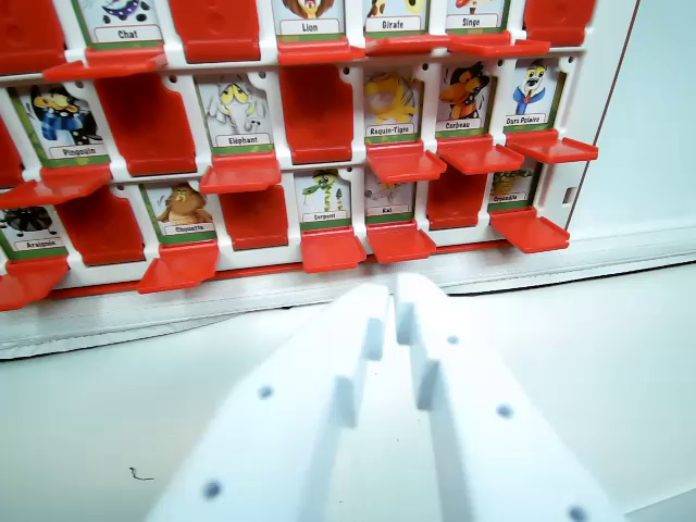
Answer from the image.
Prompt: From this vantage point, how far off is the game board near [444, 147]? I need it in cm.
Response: 16.3

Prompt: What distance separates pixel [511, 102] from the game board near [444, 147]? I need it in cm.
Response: 3.8

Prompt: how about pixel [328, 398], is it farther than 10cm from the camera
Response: No

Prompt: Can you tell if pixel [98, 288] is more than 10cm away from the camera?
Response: Yes

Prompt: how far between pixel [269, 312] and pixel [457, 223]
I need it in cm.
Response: 11.0

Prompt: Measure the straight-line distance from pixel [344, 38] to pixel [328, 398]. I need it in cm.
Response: 12.9

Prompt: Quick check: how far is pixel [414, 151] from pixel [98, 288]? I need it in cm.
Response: 15.7

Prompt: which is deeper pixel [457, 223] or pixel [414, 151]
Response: pixel [457, 223]

